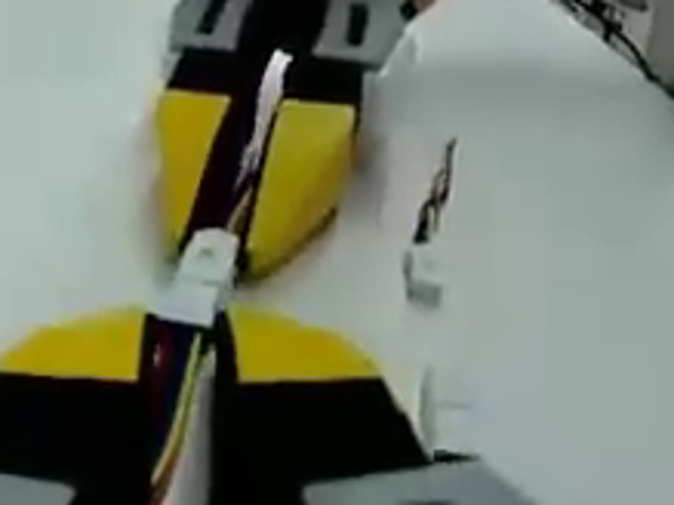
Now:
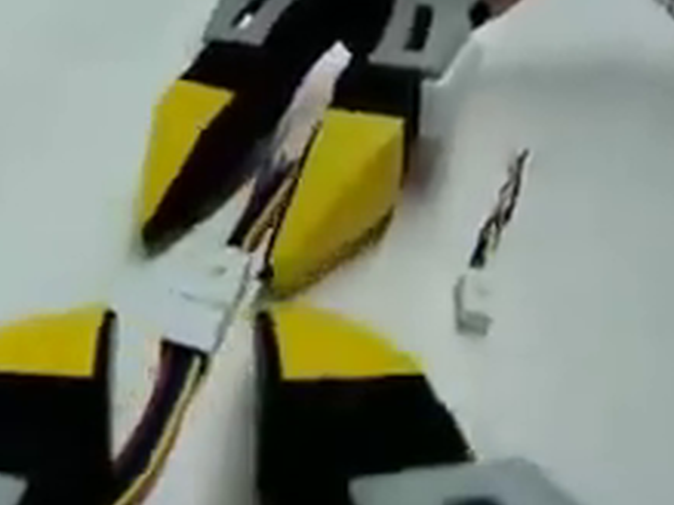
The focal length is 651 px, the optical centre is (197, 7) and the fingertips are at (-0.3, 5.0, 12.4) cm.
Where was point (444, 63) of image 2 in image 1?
[383, 55]
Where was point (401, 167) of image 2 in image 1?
[350, 153]
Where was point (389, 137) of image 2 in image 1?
[346, 124]
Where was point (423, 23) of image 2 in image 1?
[359, 20]
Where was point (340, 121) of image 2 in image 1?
[295, 111]
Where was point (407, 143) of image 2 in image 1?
[355, 130]
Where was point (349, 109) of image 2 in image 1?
[302, 100]
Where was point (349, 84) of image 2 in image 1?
[295, 78]
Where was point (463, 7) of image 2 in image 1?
[394, 5]
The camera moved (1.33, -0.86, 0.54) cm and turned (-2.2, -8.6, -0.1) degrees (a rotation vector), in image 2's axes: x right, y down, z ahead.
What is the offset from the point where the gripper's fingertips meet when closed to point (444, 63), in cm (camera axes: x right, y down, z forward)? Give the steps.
Same point in image 1: (383, 55)
Lens distortion: too large to triangulate
Depth by eye ≈ 18.0 cm
Right of the camera ≈ 7.2 cm
Down from the camera ≈ 1.6 cm
From the fingertips = (right, down, depth) − fingertips = (7.2, 1.6, 18.0) − (-0.3, 5.0, 12.4) = (7.5, -3.4, 5.6) cm
If I closed now, would that point be between the fingertips? no
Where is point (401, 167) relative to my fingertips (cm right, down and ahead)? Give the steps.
Same point in image 1: (350, 153)
Lens distortion: too large to triangulate
Depth by eye ≈ 16.7 cm
Right of the camera ≈ 5.6 cm
Down from the camera ≈ 4.3 cm
From the fingertips = (right, down, depth) − fingertips = (5.6, 4.3, 16.7) − (-0.3, 5.0, 12.4) = (5.9, -0.7, 4.3) cm
If I closed now, would that point be between the fingertips? no
